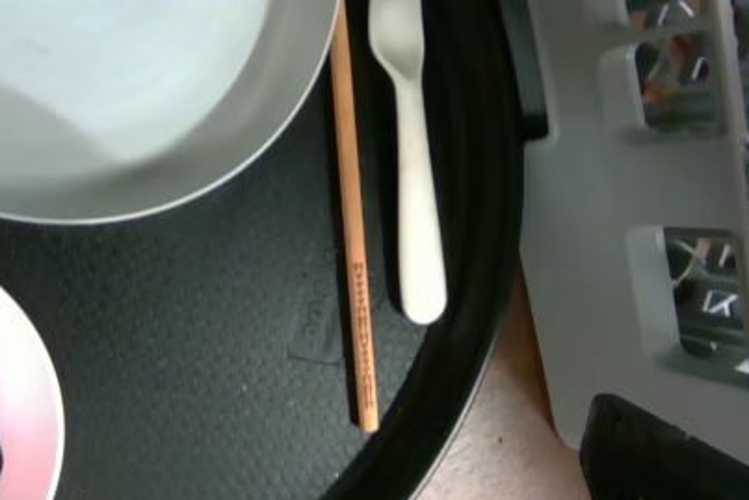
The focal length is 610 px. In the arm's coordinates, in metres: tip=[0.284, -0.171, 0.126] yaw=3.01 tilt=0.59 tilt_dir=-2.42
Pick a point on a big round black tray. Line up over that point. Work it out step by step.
Big round black tray: at (184, 302)
Going straight down, the gripper lands at: (143, 299)
Offset right in the picture ≈ 0.015 m
Offset up in the picture ≈ -0.002 m
Picture right, in the arm's axes = (cos(yaw), sin(yaw)) = (cos(3.01), sin(3.01)) = (-0.991, 0.131)
Picture up, in the arm's axes = (-sin(yaw), cos(yaw)) = (-0.131, -0.991)
Move = offset right × picture right + offset up × picture up = 0.015 × (-0.991, 0.131) + (-0.002) × (-0.131, -0.991) = (-0.015, 0.004) m
Goal = tip + move = (0.284, -0.171) + (-0.015, 0.004) = (0.269, -0.167) m
Distance to move = √((-0.015)² + 0.004²) = 0.016 m
Lined up to begin with (within 0.02 m)? 0.016 < 0.02, so yes
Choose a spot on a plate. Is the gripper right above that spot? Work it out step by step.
Plate: at (56, 82)
Going straight down, the gripper lands at: (143, 299)
Offset right in the picture ≈ -0.029 m
Offset up in the picture ≈ 0.076 m
Picture right, in the arm's axes = (cos(yaw), sin(yaw)) = (cos(3.01), sin(3.01)) = (-0.991, 0.131)
Picture up, in the arm's axes = (-sin(yaw), cos(yaw)) = (-0.131, -0.991)
Move = offset right × picture right + offset up × picture up = -0.029 × (-0.991, 0.131) + 0.076 × (-0.131, -0.991) = (0.019, -0.079) m
Goal = tip + move = (0.284, -0.171) + (0.019, -0.079) = (0.303, -0.250) m
Distance to move = √(0.019² + (-0.079)²) = 0.081 m
Lined up (within 0.02 m)? 0.081 ≥ 0.02, so no
